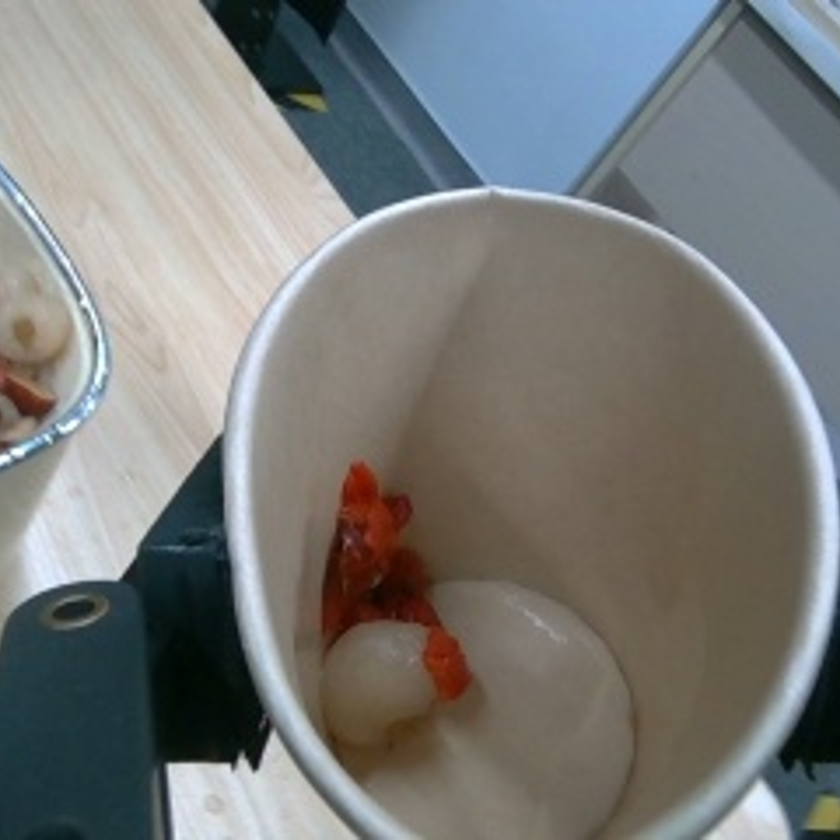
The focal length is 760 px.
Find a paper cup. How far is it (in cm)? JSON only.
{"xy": [505, 344], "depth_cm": 11.7}
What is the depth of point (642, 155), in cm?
144.9
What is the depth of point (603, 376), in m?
0.110
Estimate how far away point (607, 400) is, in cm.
11.2
